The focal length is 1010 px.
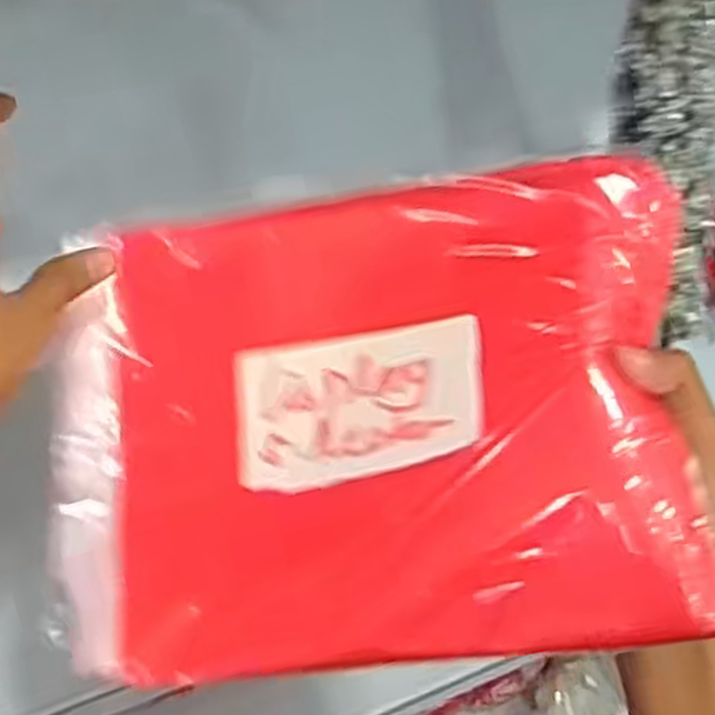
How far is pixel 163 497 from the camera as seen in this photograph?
1.332 feet

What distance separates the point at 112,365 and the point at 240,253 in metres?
0.071

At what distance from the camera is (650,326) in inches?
14.40

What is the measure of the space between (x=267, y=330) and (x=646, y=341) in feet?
0.483

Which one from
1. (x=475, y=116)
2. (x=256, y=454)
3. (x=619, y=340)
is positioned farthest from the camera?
(x=475, y=116)

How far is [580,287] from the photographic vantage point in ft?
1.172

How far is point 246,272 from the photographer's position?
418mm

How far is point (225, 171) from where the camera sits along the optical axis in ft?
1.718

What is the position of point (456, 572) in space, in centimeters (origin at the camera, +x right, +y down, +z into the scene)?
(3.5, 7.8, 36.4)

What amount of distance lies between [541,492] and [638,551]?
38 mm

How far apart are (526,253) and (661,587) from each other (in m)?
0.126

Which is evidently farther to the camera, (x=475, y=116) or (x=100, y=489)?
(x=475, y=116)

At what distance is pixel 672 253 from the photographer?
1.237 feet

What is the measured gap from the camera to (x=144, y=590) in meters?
0.399

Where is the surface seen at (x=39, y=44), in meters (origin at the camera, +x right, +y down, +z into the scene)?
(-0.184, -0.180, 0.589)

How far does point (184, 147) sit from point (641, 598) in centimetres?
32.9

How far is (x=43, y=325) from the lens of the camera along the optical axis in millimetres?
344

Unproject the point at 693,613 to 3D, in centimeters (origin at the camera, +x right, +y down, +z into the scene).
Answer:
(11.3, 8.6, 34.0)

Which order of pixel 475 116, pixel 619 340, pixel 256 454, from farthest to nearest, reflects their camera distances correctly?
pixel 475 116
pixel 256 454
pixel 619 340

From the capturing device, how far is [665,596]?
1.118 feet

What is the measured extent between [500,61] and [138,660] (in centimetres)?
39.6

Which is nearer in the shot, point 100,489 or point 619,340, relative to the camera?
point 619,340
